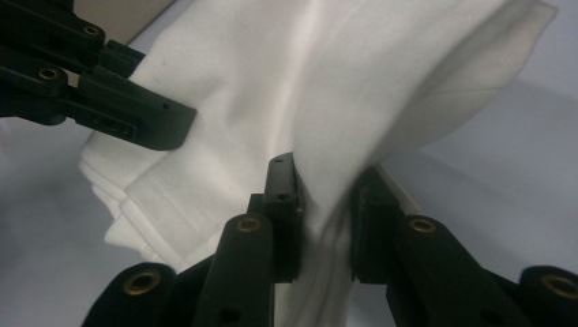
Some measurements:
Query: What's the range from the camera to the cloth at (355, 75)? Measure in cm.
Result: Roughly 8 cm from the viewpoint.
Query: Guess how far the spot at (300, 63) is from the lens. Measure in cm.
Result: 10 cm.
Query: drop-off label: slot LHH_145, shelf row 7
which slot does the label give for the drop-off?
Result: The label gives slot LHH_145.
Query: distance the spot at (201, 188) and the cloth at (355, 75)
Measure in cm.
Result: roughly 6 cm
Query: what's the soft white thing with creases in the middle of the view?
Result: A piece of cloth
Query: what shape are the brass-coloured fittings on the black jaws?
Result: They are round, like small rings.
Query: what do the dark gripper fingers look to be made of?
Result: Black plastic or coated metal
